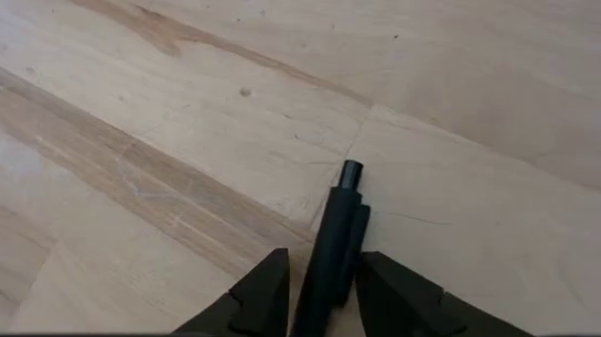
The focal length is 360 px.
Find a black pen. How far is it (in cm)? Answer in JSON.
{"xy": [331, 245], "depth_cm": 8.0}
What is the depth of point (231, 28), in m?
0.093
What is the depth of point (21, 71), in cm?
9.9
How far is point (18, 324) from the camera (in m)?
0.089
